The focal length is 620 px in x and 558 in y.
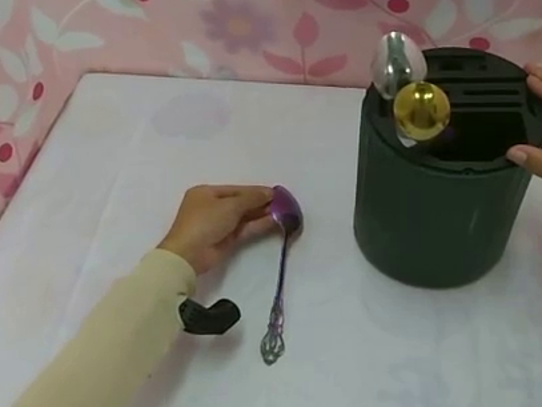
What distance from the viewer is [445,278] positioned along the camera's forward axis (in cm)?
58.0

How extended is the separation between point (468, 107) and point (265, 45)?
34.8 centimetres

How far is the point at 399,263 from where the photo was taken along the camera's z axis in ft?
1.960

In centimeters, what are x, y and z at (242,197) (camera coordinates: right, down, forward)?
(-2.7, -0.7, 62.7)

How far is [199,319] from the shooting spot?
1.785ft

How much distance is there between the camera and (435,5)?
2.100ft

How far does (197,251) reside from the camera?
57.0cm

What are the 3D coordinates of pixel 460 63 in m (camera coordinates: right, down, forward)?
(0.163, -0.132, 0.511)

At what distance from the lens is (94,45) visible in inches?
31.32

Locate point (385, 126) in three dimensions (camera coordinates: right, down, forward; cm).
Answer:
(8.8, -6.5, 46.6)

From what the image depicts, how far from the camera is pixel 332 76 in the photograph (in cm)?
78.0

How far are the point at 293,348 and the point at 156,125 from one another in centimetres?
34.9

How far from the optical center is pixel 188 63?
80.5cm

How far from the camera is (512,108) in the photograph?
46.9 cm

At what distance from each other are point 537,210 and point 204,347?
1.219 ft
